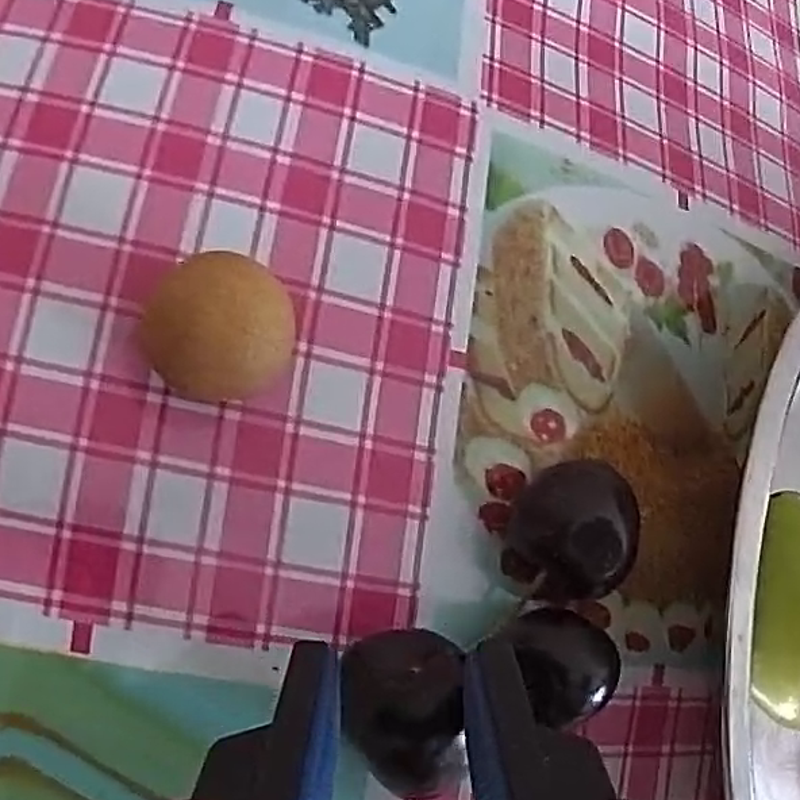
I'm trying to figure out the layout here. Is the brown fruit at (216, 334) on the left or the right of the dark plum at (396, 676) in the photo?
Left.
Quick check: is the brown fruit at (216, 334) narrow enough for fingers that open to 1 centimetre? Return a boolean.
False
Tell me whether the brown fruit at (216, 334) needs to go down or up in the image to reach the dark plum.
Down.
